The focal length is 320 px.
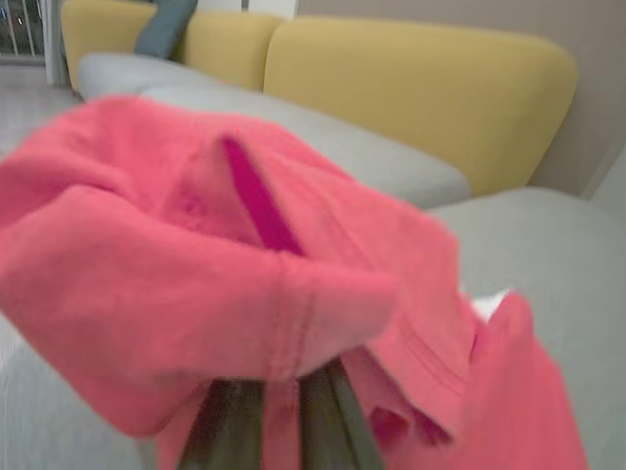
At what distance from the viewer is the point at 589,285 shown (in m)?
0.434

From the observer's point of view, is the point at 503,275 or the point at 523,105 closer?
the point at 503,275

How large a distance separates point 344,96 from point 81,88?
1922mm

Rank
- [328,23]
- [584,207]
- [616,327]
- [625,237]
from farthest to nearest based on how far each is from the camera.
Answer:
[328,23], [584,207], [625,237], [616,327]

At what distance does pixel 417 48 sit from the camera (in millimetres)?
1026

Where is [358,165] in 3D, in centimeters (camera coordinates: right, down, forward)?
(9.3, -14.1, 67.9)

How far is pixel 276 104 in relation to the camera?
108.4 cm

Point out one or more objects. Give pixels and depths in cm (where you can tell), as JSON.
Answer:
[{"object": "red garment", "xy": [175, 261]}, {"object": "yellow sofa", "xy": [417, 85], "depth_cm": 103.9}, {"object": "grey seat", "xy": [580, 294], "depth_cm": 41.1}]

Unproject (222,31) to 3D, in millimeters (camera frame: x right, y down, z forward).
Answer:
(-500, -1129, 1751)

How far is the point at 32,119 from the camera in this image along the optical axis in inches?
70.44

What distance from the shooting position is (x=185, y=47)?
6.860ft

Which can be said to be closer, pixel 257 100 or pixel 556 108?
pixel 556 108

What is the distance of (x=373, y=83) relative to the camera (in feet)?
3.765

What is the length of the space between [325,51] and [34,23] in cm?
332.2

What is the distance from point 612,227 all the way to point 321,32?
3.812ft

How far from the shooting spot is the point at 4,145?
54.85 inches

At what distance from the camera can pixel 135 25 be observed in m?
2.214

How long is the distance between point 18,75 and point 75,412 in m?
3.858
